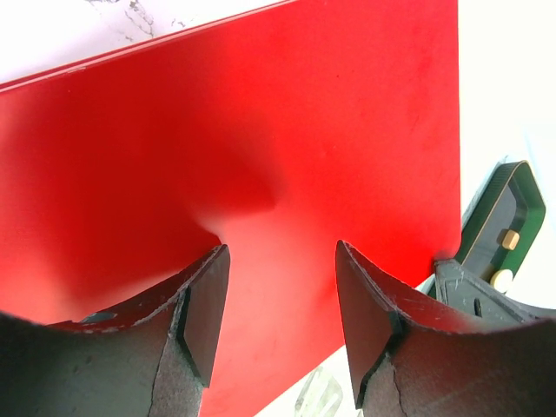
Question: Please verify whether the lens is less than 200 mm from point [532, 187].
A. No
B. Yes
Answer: A

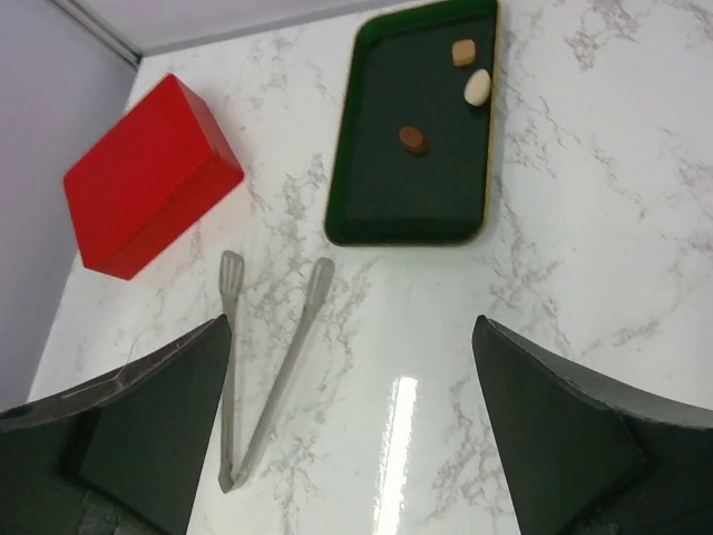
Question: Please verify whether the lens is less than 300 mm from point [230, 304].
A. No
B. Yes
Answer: A

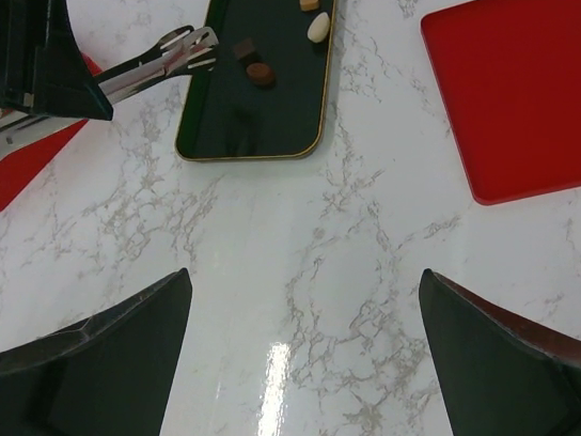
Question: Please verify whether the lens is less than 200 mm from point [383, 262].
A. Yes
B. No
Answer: B

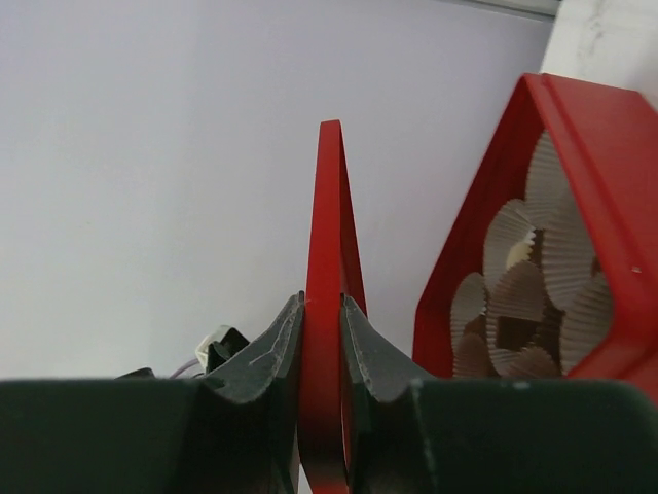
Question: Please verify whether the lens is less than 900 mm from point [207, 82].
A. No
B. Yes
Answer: B

